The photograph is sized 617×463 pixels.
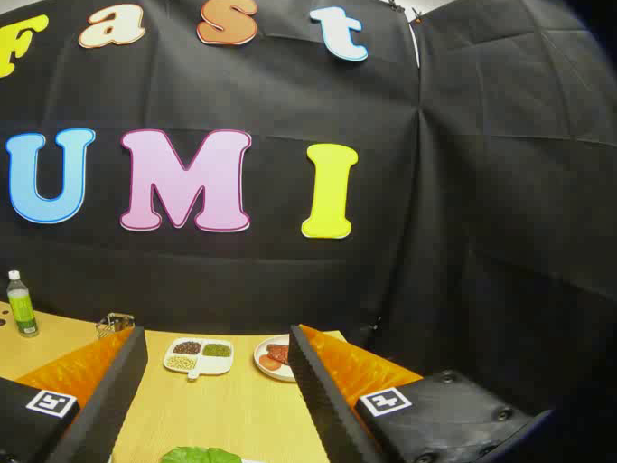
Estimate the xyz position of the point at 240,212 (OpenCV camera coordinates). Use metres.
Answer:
(-0.178, -0.059, 0.767)

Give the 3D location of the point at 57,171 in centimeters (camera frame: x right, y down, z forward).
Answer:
(-69.8, -19.2, 60.0)

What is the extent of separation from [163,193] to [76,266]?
1.233ft

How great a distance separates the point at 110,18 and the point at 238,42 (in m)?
0.463

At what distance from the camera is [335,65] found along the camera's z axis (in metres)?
0.797

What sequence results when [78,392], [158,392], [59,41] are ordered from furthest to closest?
[59,41] → [158,392] → [78,392]

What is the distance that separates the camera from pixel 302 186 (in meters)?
0.814

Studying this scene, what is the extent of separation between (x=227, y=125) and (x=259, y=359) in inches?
26.83

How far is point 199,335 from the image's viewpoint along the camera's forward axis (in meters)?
0.719

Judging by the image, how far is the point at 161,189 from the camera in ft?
2.276

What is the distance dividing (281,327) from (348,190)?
508 millimetres

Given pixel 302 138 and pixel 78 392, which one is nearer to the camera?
pixel 78 392

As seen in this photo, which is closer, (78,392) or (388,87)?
(78,392)

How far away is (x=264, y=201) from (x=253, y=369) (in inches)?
19.26

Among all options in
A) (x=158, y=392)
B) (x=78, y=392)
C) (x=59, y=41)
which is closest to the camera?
(x=78, y=392)

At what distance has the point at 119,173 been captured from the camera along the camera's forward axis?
2.155ft

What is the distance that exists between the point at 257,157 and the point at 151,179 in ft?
0.958

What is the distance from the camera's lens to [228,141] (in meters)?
0.725

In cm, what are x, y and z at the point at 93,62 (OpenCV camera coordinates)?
(-60.4, -59.1, 57.2)

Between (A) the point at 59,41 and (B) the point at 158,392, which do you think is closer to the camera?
(B) the point at 158,392

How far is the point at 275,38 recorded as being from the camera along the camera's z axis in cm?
72.6

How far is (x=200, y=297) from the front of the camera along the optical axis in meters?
0.774

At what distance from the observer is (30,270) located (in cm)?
61.4
